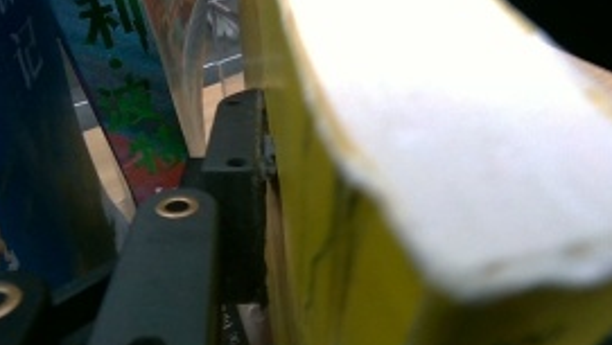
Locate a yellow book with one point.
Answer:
[430, 167]

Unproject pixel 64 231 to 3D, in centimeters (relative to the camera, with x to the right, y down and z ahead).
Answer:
(-9.9, 2.4, 19.7)

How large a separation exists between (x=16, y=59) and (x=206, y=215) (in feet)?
0.443

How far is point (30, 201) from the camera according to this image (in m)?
0.167

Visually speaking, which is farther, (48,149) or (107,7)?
(48,149)

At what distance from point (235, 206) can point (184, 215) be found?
1.4 cm

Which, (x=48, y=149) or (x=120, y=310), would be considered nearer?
(x=120, y=310)

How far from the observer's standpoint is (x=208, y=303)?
0.061 m

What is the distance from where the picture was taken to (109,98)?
0.313ft

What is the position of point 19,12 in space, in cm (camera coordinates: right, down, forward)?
(-10.6, -5.9, 17.1)

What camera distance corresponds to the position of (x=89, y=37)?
8.9 centimetres

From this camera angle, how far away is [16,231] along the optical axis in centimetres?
15.4

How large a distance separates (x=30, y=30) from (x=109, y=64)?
118 millimetres

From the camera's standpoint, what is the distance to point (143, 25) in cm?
9.0

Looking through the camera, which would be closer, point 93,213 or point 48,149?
point 48,149

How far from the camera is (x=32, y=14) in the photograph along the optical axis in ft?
0.599

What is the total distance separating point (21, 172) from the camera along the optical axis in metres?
0.164

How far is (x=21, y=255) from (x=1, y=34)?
0.074m
